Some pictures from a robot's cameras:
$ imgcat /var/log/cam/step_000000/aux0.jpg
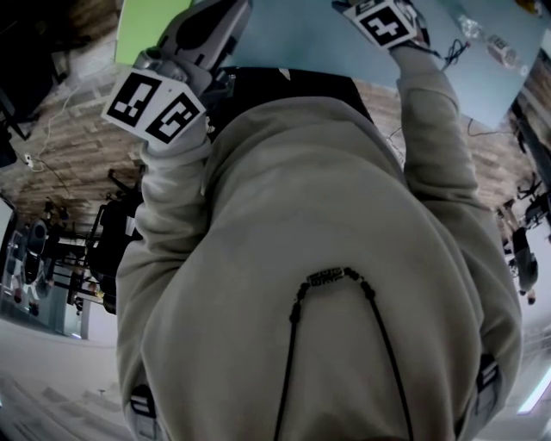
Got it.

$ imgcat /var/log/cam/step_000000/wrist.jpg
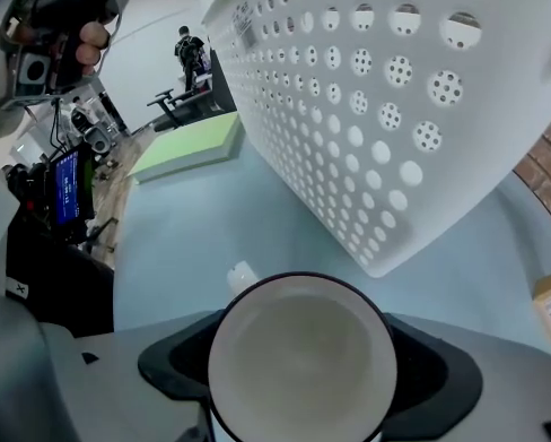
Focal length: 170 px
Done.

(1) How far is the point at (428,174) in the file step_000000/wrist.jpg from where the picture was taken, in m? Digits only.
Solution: 0.044
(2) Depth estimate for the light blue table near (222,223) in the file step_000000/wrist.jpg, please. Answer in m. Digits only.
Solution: 0.189
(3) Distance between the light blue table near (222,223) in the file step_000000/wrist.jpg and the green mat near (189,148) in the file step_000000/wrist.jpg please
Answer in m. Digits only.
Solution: 0.188
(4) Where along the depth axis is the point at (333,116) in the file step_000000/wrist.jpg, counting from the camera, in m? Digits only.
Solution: 0.074
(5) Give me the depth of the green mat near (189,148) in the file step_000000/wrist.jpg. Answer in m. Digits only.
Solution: 0.284
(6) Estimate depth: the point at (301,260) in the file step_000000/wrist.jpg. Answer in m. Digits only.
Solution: 0.145
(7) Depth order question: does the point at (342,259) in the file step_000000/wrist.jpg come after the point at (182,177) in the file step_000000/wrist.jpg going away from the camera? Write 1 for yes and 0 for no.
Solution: 0
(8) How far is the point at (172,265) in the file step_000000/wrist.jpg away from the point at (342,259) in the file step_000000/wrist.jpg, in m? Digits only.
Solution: 0.176
